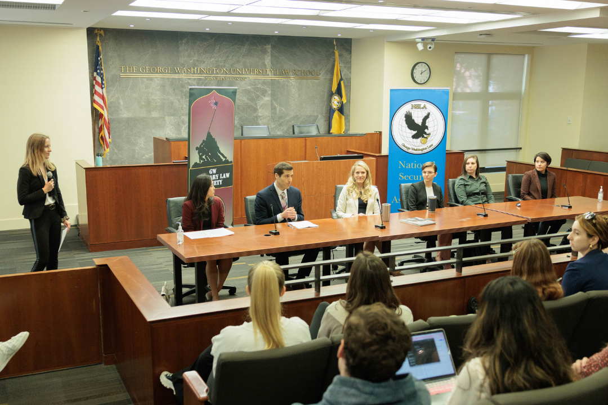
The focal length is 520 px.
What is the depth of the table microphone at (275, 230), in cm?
447.7
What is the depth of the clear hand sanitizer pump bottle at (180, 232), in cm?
414.1
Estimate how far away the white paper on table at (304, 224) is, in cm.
480.5
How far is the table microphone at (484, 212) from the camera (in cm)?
529.7
